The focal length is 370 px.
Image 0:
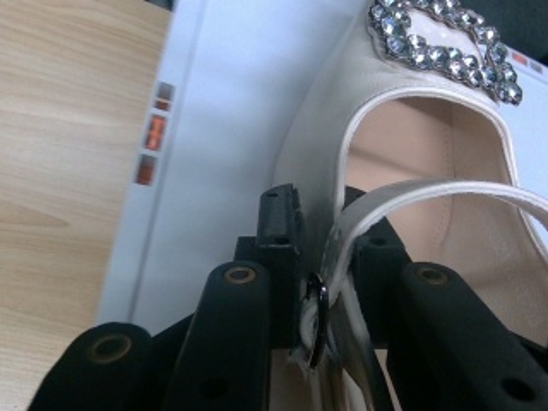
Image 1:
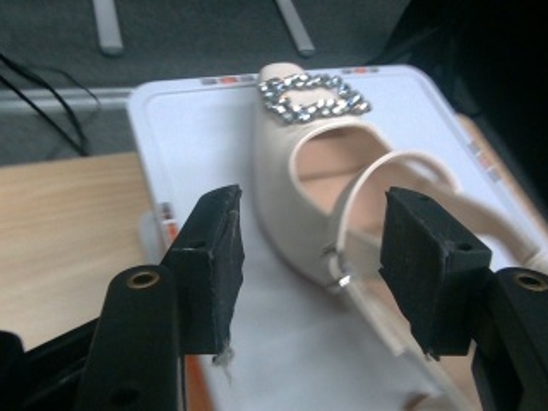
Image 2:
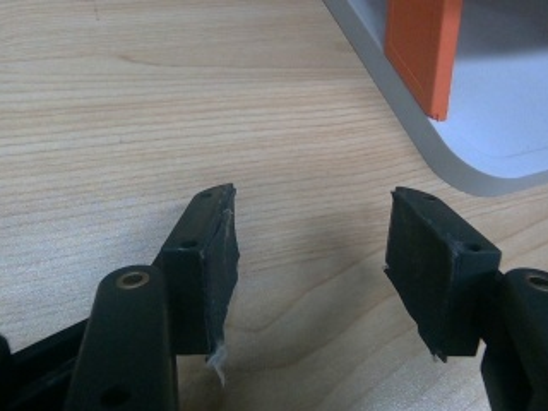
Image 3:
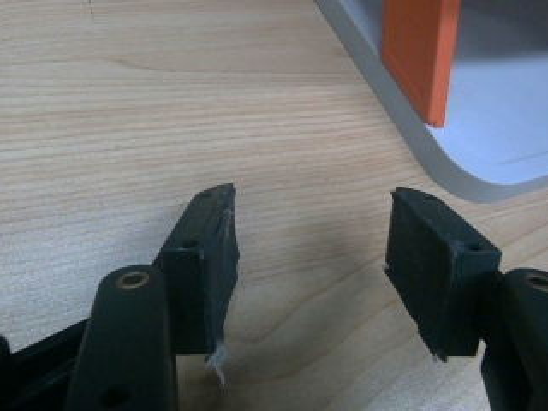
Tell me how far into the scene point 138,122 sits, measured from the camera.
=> Measured from the camera, point 138,122 is 12.7 cm away.
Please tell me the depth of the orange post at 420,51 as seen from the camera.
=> Seen from the camera, the orange post at 420,51 lies at a depth of 13.1 cm.
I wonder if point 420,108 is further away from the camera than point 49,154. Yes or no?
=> yes
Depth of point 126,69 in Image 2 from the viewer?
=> Looking through the camera, point 126,69 in Image 2 is about 13.8 cm away.
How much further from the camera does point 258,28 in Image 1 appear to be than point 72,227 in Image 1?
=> The depth gap between point 72,227 in Image 1 and the farther point 258,28 in Image 1 is 121.2 cm.
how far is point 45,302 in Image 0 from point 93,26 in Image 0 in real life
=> The segment joining point 93,26 in Image 0 and point 45,302 in Image 0 has a length of 21.1 cm.
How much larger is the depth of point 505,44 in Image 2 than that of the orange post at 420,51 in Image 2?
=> Compared with the orange post at 420,51 in Image 2, point 505,44 in Image 2 is farther from the lens by 4.6 cm.
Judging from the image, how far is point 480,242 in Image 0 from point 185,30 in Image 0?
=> Point 480,242 in Image 0 and point 185,30 in Image 0 are 14.0 cm apart.
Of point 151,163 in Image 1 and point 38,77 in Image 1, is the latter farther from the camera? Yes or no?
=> yes
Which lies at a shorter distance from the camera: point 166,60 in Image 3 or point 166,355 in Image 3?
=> Looking at point 166,60 in Image 3 and point 166,355 in Image 3, what sits nearer the lens is point 166,355 in Image 3.
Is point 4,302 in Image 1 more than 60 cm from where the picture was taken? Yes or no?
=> no
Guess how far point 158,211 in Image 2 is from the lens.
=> Point 158,211 in Image 2 sits 11.2 cm from the camera.
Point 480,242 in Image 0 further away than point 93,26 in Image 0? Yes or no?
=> no
